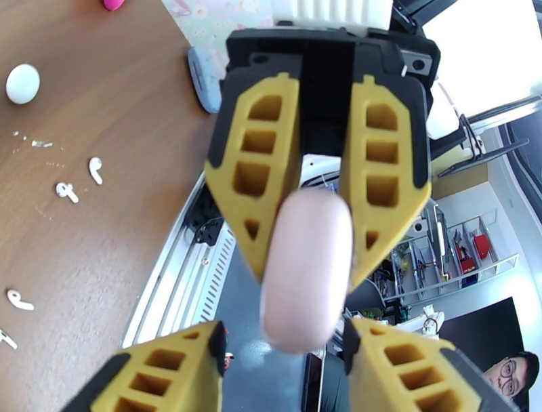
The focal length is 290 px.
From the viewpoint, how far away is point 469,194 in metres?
3.576

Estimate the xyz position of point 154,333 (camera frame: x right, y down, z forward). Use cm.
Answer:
(-15.5, 17.4, 29.4)

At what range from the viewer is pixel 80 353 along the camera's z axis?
0.644ft

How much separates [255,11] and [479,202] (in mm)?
4127

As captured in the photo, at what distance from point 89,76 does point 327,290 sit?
40.9 centimetres

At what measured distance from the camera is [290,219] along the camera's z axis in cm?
6.9

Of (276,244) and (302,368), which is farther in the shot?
(302,368)

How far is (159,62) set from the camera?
453mm

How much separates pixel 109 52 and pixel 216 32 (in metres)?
0.332

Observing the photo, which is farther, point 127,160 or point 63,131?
point 127,160

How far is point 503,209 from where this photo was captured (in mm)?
3055

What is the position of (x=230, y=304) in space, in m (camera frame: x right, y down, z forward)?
(-0.079, 0.183, 0.441)

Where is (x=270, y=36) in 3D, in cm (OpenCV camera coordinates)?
(-0.3, -6.2, 10.1)

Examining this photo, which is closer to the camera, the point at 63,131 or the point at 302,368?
the point at 63,131

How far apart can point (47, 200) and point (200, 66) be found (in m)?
0.405

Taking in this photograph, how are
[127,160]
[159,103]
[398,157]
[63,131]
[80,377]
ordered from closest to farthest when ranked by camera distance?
[398,157]
[80,377]
[63,131]
[127,160]
[159,103]

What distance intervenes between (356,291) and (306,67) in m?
1.047

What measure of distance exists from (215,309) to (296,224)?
0.393 m

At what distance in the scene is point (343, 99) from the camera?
119mm

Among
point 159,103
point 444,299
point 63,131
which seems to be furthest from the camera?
point 444,299

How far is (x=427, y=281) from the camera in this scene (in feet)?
9.852

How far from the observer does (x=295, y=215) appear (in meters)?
0.069

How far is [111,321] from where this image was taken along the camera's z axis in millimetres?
248
